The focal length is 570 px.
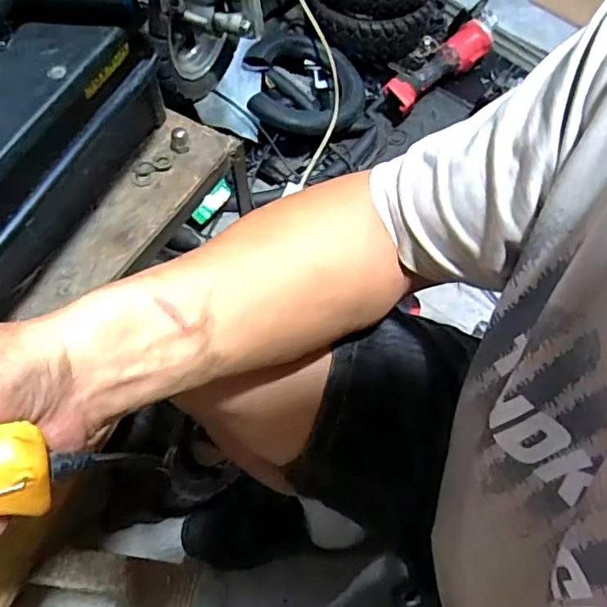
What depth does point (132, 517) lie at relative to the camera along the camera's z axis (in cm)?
80.1

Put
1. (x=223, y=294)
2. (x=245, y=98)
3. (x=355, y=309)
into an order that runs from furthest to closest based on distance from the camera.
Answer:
(x=245, y=98), (x=355, y=309), (x=223, y=294)

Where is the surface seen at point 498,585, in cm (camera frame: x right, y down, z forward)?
(12.6, 18.2, 36.7)

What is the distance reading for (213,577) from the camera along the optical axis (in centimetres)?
75.0

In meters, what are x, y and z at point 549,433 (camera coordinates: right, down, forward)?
(0.138, 0.073, 0.320)

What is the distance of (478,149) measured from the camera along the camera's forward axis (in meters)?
0.332

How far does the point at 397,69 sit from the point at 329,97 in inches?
7.30

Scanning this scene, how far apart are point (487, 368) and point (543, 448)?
2.46 inches

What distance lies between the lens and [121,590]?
44.8cm

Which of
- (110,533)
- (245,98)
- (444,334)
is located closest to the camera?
(444,334)

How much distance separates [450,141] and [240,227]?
144mm

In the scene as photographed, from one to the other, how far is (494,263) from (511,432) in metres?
0.099

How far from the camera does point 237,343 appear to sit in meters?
0.321

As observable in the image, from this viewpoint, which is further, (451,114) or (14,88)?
(451,114)

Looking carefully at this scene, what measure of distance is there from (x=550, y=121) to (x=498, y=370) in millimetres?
152

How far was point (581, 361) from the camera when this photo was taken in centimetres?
29.8

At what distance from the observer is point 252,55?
1.090 m

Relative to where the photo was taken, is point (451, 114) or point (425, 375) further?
point (451, 114)

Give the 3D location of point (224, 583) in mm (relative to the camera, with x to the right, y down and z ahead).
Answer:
(-104, 368, 747)

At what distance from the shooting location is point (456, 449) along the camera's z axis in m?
0.404

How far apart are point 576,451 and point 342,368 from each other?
0.515 ft

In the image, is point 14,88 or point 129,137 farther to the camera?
point 129,137

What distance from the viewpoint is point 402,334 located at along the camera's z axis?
0.445 metres
